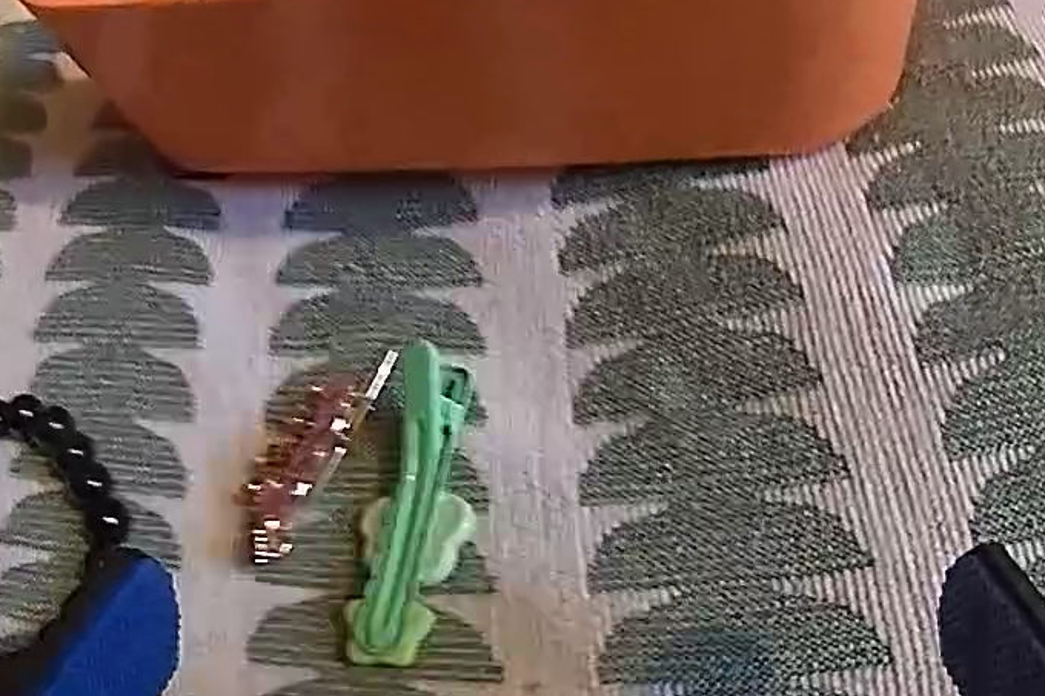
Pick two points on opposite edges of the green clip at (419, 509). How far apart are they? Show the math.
Real span ≈ 1.7 cm
Endpoints: (380, 500), (474, 523)
Span in the image = √((474 - 380)² + (523 - 500)²) = 97 px
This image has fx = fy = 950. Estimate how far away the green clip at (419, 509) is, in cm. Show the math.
Distance = focal length · real span / span in the image = 950 · 1.7 / 97 = 16.6 cm
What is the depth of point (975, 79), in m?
0.18
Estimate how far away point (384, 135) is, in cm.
19.1
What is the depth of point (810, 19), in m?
0.15
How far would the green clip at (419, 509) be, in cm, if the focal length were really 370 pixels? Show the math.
Distance = focal length · real span / span in the image = 370 · 1.7 / 97 = 6.5 cm
